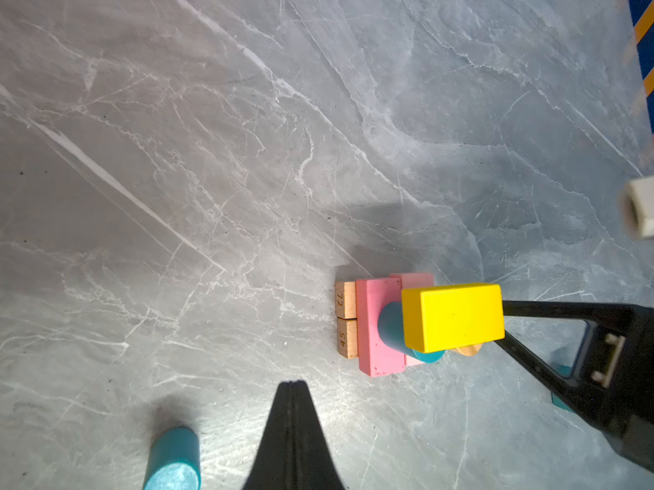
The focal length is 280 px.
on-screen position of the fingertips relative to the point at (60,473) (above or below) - above
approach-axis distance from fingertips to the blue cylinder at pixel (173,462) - 1.8 centimeters
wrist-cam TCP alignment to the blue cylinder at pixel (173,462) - 6.1 centimeters left, then 7.2 centimeters down
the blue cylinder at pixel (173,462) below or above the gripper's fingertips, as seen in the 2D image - below
